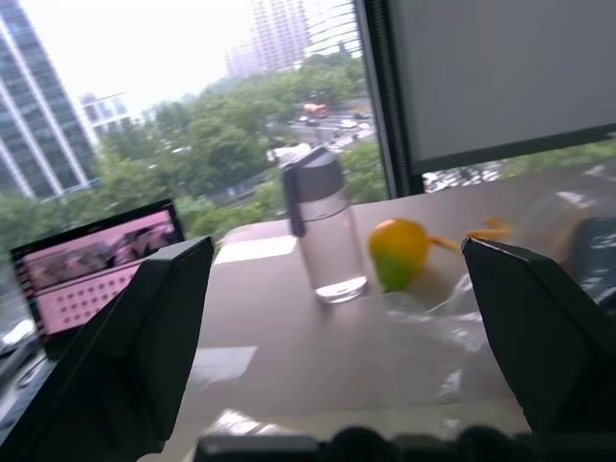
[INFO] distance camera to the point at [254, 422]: 0.29 m
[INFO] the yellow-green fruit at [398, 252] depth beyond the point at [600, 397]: 0.34 m
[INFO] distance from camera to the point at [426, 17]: 0.74 m
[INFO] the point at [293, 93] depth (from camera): 1.10 m
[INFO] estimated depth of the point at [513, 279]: 0.08 m
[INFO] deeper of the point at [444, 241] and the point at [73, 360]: The point at [444, 241]
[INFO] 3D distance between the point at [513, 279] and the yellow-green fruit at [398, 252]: 0.33 m
